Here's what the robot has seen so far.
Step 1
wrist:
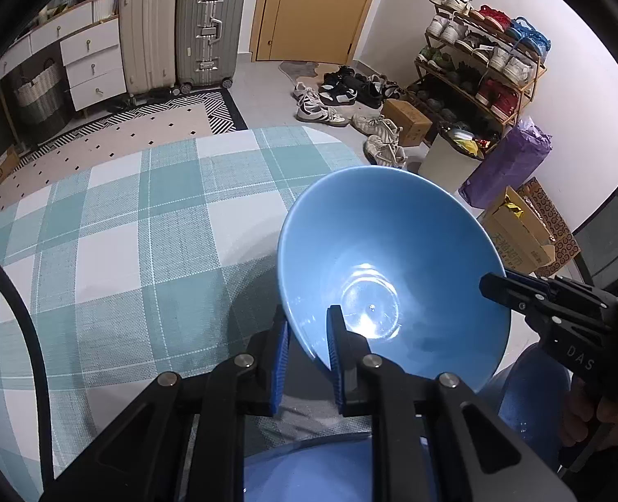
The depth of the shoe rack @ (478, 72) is 99.8 centimetres.
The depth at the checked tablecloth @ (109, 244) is 19.7 centimetres.
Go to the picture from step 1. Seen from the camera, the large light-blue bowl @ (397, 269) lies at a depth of 20.5 centimetres.
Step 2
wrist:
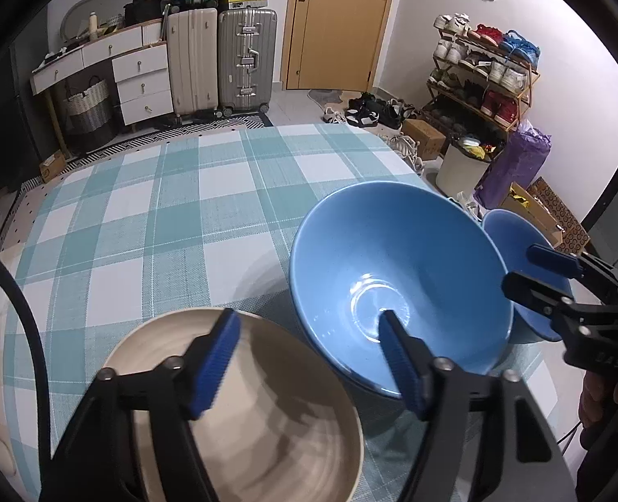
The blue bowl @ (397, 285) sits 25.8 centimetres from the camera.
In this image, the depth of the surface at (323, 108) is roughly 197.1 centimetres.
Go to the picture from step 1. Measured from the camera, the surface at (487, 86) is 94.0 centimetres away.
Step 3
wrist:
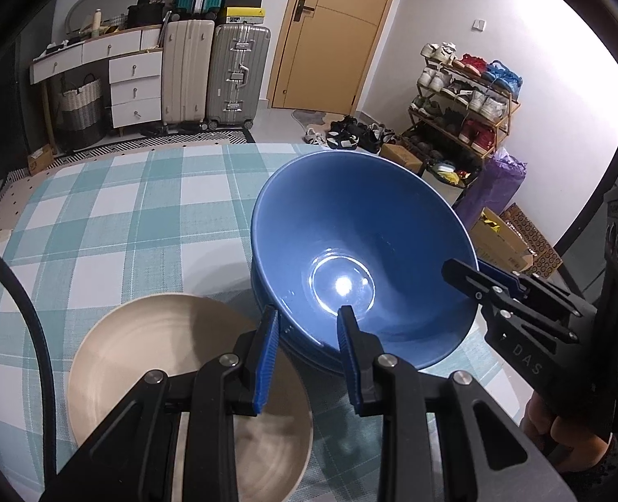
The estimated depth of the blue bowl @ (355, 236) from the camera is 23.4 centimetres.
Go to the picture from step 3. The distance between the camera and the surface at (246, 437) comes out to 18.5 centimetres.
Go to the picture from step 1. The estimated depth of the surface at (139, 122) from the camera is 113.7 centimetres.
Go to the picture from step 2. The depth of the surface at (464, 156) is 117.4 centimetres.
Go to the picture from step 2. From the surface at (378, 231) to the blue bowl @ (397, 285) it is 6.4 centimetres.
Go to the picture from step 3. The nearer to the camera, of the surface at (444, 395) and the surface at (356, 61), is the surface at (444, 395).
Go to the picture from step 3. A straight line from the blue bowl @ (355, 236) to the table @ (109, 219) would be 39.8 centimetres long.
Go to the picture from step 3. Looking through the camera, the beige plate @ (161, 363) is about 21.4 centimetres away.
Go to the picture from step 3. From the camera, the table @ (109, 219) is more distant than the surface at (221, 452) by 28.3 centimetres.
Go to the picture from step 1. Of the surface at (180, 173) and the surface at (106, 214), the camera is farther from the surface at (180, 173).
